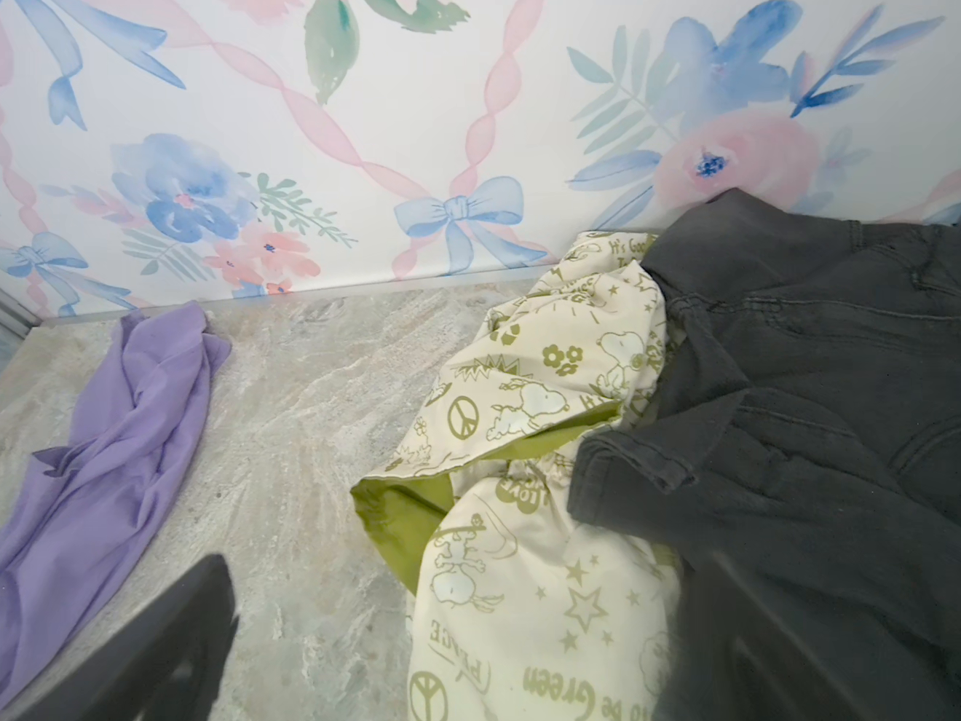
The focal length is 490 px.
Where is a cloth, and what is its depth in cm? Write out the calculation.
Location: (97, 494)
Opposite edges: (10, 519), (114, 591)
Size in the image = √((114 − 10)² + (591 − 519)²) = 126 px
Actual size ≈ 11.2 cm
Depth = focal length × actual size ÷ size in the image = 490 × 11.2 ÷ 126 = 43.6 cm
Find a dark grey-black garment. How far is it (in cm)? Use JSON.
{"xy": [864, 452], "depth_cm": 31.2}
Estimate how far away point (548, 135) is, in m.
0.459
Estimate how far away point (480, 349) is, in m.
0.401
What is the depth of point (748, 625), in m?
0.082
